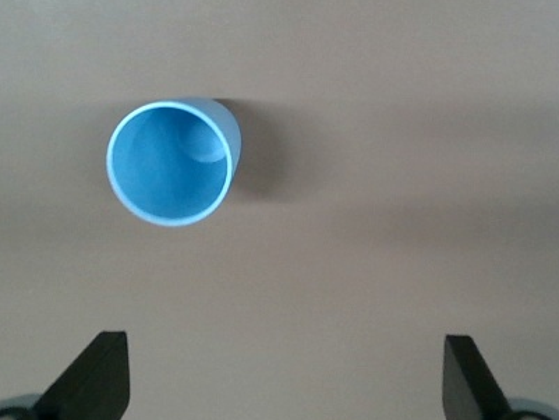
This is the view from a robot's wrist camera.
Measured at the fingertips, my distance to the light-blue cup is 0.294 metres.
